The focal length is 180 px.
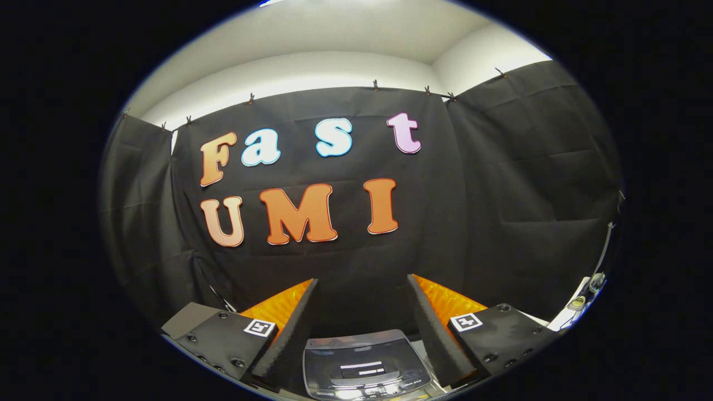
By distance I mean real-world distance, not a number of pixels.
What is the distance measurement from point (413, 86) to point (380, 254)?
157.2 cm

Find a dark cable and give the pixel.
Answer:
[214,289]

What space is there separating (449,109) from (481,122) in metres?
0.353

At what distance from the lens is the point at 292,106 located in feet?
3.169

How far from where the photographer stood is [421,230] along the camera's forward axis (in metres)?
1.043

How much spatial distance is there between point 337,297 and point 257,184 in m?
0.891

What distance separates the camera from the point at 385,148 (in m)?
1.041

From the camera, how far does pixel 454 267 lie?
3.533 feet

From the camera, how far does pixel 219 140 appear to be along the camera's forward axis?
0.873m

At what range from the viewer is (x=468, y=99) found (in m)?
1.034

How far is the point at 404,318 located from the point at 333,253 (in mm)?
747

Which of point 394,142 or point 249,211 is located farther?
point 394,142

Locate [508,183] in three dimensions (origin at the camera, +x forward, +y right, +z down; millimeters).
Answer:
(858, 913, -174)

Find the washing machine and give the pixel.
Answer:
(365, 366)

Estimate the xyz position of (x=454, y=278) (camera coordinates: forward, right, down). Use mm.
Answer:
(1074, 649, 569)

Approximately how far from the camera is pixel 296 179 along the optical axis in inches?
37.09

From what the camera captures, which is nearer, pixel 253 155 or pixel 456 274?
pixel 253 155

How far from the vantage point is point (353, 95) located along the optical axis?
1043 mm
